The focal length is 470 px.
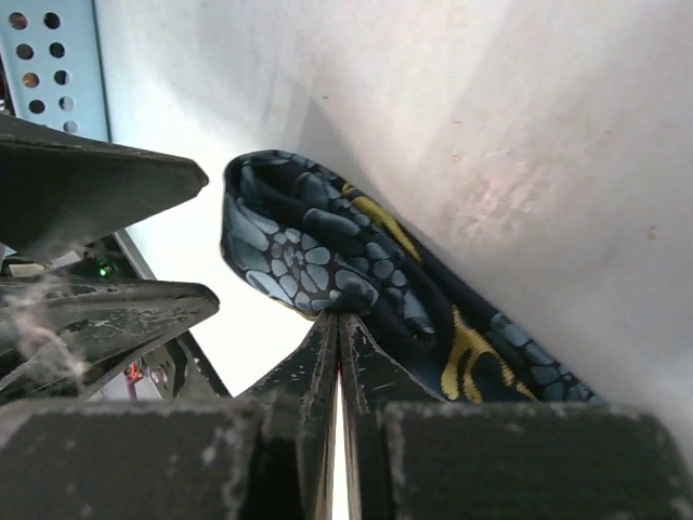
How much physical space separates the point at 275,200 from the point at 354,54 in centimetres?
4.8

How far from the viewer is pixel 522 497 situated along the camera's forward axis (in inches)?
1.17

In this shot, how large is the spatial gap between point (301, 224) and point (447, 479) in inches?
4.54

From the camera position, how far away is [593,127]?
91mm

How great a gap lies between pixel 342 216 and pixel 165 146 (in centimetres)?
14.7

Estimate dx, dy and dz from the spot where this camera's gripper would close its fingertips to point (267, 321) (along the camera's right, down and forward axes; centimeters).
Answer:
(-3.5, 1.1, 7.3)

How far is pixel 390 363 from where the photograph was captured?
9.7 cm

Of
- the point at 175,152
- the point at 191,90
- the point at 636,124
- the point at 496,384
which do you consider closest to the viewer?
the point at 636,124

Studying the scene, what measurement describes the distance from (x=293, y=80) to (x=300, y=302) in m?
0.073

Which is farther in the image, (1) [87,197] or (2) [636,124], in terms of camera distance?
(1) [87,197]

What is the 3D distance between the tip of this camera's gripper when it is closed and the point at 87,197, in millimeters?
98

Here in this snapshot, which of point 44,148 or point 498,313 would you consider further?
point 44,148

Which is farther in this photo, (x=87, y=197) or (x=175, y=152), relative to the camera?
(x=175, y=152)

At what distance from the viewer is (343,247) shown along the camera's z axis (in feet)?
0.453

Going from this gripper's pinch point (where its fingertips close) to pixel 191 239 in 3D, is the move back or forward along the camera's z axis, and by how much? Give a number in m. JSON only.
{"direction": "forward", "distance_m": 0.110}

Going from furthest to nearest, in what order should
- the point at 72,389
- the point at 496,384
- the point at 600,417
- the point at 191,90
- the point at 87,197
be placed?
the point at 191,90, the point at 87,197, the point at 72,389, the point at 496,384, the point at 600,417

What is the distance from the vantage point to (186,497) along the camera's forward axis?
30 millimetres

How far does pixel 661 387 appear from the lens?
0.098 m

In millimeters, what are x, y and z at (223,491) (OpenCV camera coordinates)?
(-8, 15, 30)

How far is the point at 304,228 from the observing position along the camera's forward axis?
0.141 metres

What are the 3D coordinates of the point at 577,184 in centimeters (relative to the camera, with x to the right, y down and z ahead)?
(4.8, -1.6, 9.7)

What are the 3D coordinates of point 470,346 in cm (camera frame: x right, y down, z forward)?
(3.1, 2.2, 11.9)

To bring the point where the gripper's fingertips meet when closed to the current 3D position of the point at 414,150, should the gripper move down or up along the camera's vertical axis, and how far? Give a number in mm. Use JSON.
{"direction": "up", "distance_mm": 48}

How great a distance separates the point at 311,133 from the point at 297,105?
1.1 centimetres

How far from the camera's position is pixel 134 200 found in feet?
0.555

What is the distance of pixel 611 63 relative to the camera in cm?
8.6
